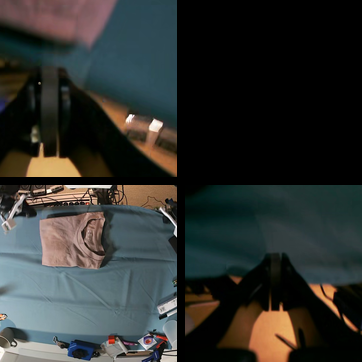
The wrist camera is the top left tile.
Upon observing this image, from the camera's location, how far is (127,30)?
0.180 meters

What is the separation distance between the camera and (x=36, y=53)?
0.650 feet

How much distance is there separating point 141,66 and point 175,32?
0.034 meters

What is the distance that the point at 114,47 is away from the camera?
0.600 feet

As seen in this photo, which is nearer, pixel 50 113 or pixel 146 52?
pixel 50 113

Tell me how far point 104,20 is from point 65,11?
0.119 feet

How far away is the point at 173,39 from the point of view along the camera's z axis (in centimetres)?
17.4

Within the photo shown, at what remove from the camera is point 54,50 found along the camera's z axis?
7.65 inches

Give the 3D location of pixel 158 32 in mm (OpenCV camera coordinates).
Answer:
(53, -44, 176)

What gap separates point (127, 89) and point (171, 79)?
0.109 feet

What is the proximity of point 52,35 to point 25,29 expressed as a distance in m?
0.029

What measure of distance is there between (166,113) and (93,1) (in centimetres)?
11.1

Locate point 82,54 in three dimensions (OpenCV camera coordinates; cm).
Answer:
(-0.6, -3.0, 18.9)

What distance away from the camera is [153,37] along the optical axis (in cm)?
17.7

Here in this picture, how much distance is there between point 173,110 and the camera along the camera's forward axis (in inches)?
7.00

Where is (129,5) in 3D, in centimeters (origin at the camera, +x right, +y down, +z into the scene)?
(3.2, -6.7, 17.8)

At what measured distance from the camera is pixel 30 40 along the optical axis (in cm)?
19.9

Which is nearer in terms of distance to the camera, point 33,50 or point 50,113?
point 50,113

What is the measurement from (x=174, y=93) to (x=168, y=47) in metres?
0.036

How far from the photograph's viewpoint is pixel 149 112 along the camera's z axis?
0.594 ft
